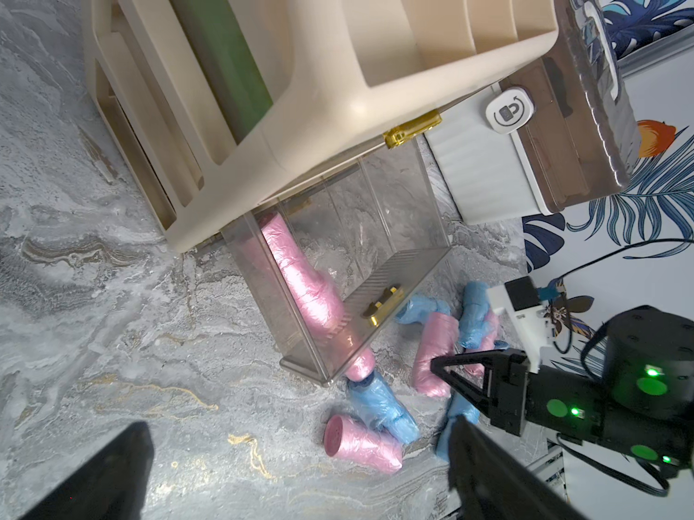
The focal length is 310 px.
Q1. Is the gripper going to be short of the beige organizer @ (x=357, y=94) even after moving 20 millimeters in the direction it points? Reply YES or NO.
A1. YES

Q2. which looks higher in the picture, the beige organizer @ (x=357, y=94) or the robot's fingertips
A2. the beige organizer @ (x=357, y=94)

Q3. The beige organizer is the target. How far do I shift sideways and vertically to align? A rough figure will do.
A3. right by 15 millimeters, up by 88 millimeters

